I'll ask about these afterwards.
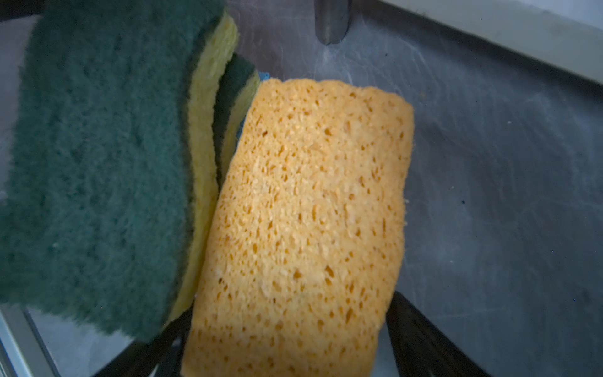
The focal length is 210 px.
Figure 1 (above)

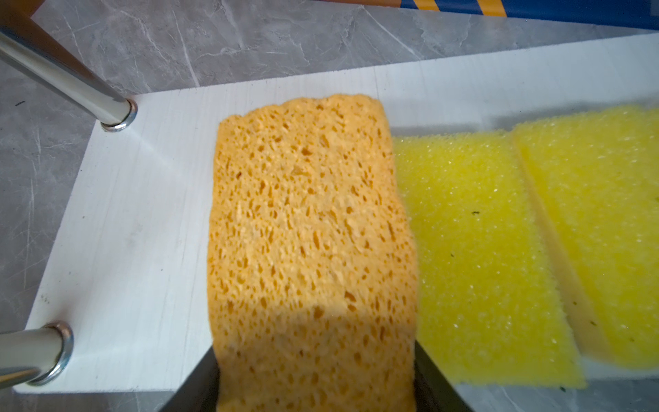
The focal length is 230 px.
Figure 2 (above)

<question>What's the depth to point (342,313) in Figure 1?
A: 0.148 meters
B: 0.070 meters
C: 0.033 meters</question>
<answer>B</answer>
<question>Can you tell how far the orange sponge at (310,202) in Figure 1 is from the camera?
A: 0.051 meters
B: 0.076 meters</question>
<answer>B</answer>
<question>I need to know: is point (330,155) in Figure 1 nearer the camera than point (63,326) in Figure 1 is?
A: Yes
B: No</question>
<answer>A</answer>
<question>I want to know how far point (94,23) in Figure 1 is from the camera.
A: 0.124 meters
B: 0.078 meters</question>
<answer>B</answer>
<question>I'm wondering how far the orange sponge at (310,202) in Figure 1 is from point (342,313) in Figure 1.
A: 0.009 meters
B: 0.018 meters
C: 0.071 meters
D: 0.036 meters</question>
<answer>D</answer>
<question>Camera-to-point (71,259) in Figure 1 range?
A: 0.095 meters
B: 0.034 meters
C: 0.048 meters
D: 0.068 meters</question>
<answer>D</answer>
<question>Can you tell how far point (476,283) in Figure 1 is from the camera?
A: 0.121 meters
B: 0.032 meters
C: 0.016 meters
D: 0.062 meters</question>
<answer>A</answer>
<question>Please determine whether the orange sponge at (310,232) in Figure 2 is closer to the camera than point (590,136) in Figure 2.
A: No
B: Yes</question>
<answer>B</answer>
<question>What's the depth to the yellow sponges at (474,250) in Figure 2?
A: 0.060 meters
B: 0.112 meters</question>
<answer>B</answer>
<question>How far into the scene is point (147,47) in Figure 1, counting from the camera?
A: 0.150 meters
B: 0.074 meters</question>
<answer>B</answer>
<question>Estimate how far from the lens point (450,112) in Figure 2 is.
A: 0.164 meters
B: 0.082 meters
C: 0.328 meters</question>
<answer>A</answer>
